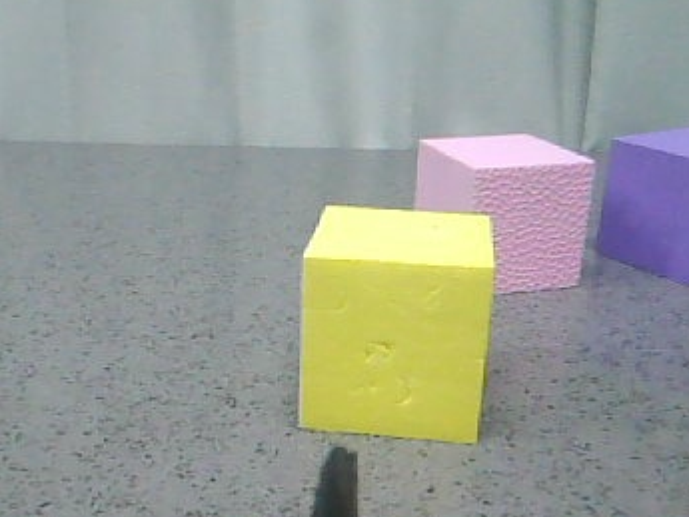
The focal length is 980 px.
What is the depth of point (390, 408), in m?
0.322
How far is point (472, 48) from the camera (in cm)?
71.6
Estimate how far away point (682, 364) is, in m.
0.386
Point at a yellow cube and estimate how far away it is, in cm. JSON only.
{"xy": [398, 280], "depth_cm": 30.3}
